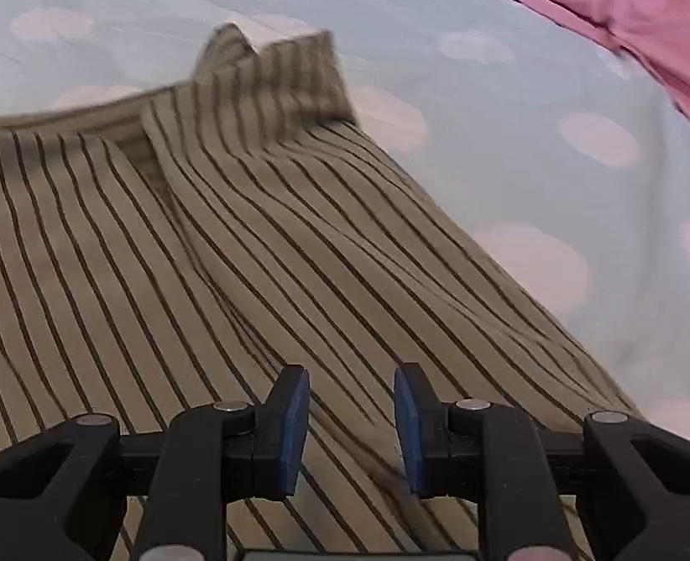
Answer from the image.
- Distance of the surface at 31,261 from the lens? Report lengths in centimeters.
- 24.3 centimeters
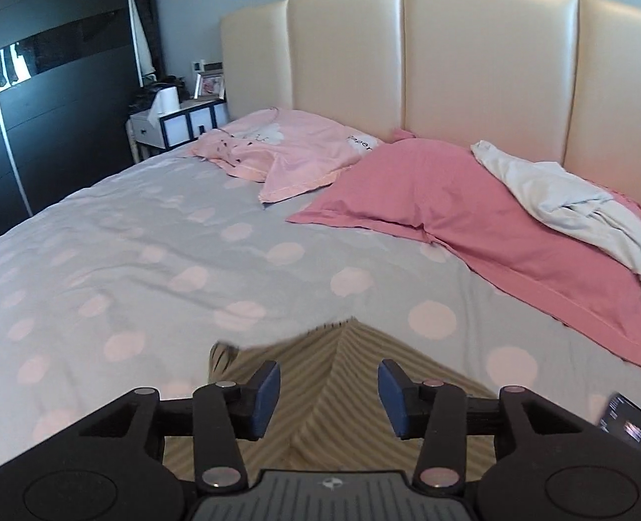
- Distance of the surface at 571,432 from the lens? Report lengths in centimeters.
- 6.3 centimeters
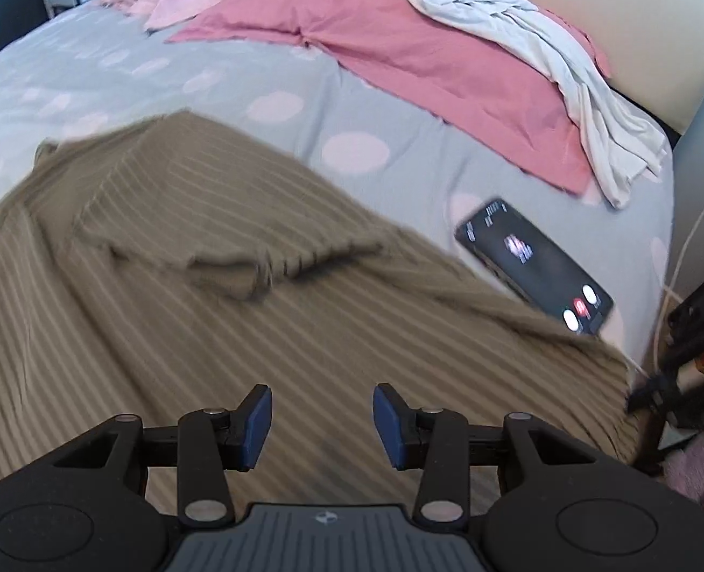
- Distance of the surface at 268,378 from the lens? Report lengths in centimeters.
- 24.5 centimeters
